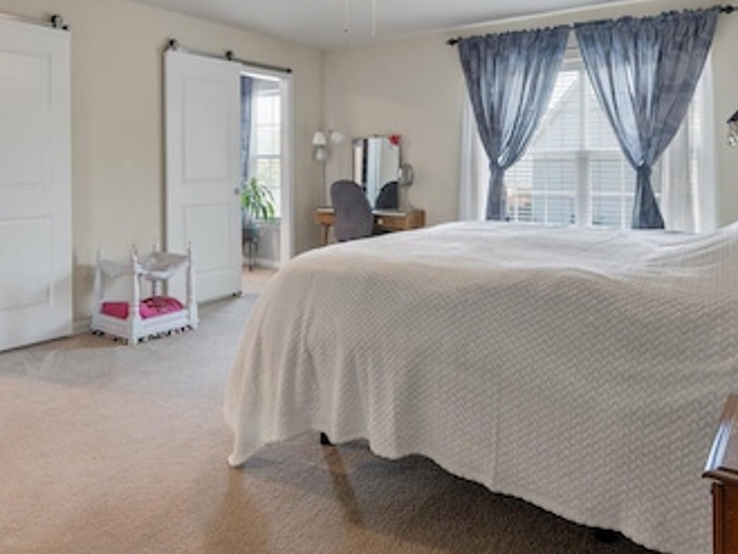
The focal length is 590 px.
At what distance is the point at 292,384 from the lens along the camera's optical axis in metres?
2.29

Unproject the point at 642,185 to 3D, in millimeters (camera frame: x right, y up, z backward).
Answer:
(2104, 743, -4643)

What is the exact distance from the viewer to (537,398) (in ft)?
6.00

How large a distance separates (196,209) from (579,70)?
11.4 ft

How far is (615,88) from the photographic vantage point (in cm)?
463

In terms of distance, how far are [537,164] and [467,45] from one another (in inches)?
48.8

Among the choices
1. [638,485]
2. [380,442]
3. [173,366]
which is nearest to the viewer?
[638,485]

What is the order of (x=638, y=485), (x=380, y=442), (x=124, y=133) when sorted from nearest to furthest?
1. (x=638, y=485)
2. (x=380, y=442)
3. (x=124, y=133)

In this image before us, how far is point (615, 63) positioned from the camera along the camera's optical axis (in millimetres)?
4600

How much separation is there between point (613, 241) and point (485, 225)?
0.76 m

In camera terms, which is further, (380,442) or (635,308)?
(380,442)

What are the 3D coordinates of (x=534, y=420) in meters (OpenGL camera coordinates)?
(0.48, -0.41, -1.84)

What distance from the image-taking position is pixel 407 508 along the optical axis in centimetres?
220

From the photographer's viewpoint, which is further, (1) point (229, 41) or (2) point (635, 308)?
(1) point (229, 41)

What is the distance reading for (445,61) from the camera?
5434 millimetres

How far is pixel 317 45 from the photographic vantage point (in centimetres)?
596

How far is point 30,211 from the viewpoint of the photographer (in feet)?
12.7

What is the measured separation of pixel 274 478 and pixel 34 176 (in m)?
2.81

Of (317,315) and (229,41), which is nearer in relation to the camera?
(317,315)

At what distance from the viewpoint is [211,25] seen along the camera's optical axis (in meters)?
4.89

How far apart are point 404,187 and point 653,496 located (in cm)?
440

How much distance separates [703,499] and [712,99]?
3.76 meters

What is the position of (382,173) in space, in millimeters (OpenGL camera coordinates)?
(123, 1066, -5867)
